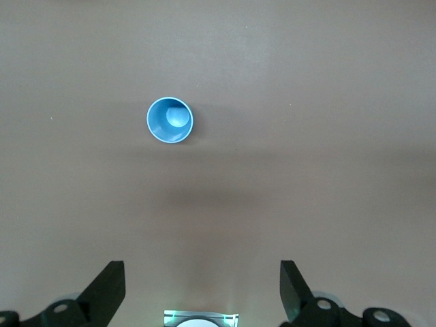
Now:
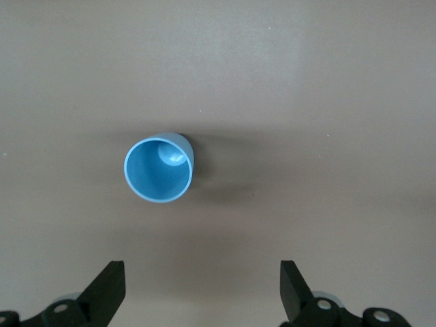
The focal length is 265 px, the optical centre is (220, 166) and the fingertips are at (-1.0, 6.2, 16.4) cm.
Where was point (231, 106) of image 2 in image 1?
[220, 83]
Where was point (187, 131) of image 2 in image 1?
[188, 100]
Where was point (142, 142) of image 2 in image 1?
[160, 100]
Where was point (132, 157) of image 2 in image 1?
[152, 110]
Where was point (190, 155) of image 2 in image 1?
[191, 113]
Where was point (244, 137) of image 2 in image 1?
[229, 106]
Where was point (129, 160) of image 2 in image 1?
[150, 112]
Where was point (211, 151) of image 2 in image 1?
[205, 116]
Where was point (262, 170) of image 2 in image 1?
[243, 131]
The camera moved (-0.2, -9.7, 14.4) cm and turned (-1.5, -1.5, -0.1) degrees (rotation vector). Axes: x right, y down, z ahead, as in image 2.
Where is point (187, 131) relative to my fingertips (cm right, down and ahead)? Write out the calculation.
Same point in image 1: (188, 100)
Lens distortion: small
With the camera's turn undone = (188, 100) rotated by (1.5, 1.5, 0.1) degrees = (195, 93)
Parallax in y = 93 − 131 = -38 px
Pixels from centre = 93 − 166 = -73 px
Depth = (focal length × move down − pixels from centre × move ahead) ÷ parallax = (265 × (-9.7) − (-73) × 14.4) ÷ (-38) = (-2570.5 − (-1051.2)) ÷ (-38) = -1519.3 ÷ (-38) = 40.0 cm
Right of the camera = (x − centre x) × depth ÷ focal length = (187 − 220) × 40.0 ÷ 265 = -5.0 cm
Down from the camera = (y − centre y) × depth ÷ focal length = (131 − 166) × 40.0 ÷ 265 = -5.3 cm
Offset = (right, down, depth) − fingertips = (-5.0, -5.3, 40.0) − (-1.0, 6.2, 16.4) = (-4.0, -11.5, 23.6) cm
Is that point where the fingertips would close? no
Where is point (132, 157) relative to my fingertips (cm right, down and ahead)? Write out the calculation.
Same point in image 1: (152, 110)
Lens distortion: small
With the camera's turn undone = (152, 110) rotated by (1.5, 1.5, 0.1) degrees = (159, 103)
Parallax in y = 103 − 157 = -54 px
Pixels from centre = 103 − 166 = -63 px
Depth = (focal length × move down − pixels from centre × move ahead) ÷ parallax = (265 × (-9.7) − (-63) × 14.4) ÷ (-54) = (-2570.5 − (-907.2)) ÷ (-54) = -1663.3 ÷ (-54) = 30.8 cm
Right of the camera = (x − centre x) × depth ÷ focal length = (132 − 220) × 30.8 ÷ 265 = -10.2 cm
Down from the camera = (y − centre y) × depth ÷ focal length = (157 − 166) × 30.8 ÷ 265 = -1.0 cm
Offset = (right, down, depth) − fingertips = (-10.2, -1.0, 30.8) − (-1.0, 6.2, 16.4) = (-9.2, -7.2, 14.4) cm
Is that point where the fingertips would close? no
